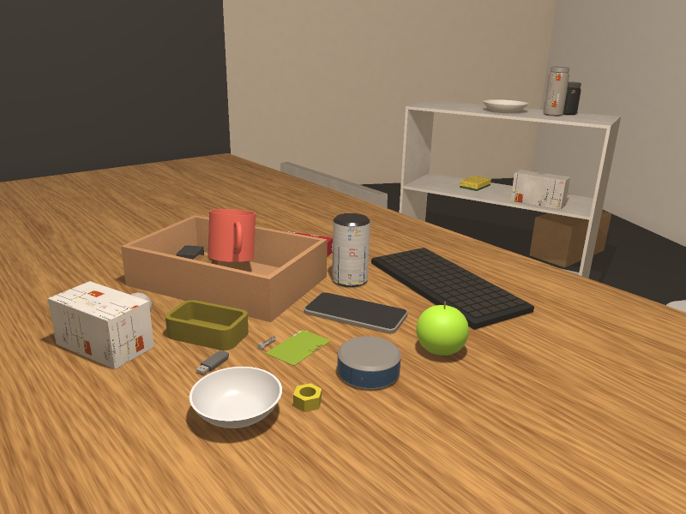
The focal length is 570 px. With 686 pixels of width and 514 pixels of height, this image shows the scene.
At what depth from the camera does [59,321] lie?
802mm

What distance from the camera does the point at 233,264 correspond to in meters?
1.110

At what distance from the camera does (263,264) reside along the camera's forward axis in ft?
3.650

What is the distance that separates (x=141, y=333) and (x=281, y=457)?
0.301 meters

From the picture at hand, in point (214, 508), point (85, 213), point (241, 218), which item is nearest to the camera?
point (214, 508)

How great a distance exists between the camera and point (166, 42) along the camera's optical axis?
5.974 ft

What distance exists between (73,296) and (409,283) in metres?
0.548

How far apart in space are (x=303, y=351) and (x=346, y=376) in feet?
0.328

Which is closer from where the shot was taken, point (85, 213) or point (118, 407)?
point (118, 407)

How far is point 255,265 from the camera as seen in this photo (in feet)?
3.636

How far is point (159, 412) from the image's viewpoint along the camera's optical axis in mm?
688

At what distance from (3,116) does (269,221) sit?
0.865 m

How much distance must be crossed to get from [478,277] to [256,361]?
0.452 meters

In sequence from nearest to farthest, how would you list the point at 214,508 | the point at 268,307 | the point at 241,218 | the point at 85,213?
the point at 214,508, the point at 268,307, the point at 241,218, the point at 85,213

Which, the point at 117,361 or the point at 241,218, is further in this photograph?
the point at 241,218

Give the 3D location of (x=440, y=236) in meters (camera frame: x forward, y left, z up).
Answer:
(1.291, -0.220, 0.046)

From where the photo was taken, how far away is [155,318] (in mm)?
907

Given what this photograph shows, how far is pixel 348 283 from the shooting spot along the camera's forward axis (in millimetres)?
1024

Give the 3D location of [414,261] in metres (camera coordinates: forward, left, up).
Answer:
(1.105, -0.139, -0.009)

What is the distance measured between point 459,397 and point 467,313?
0.211 m

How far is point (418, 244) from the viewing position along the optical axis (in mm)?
1242

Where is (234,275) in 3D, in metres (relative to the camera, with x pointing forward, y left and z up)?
(0.901, 0.171, -0.029)
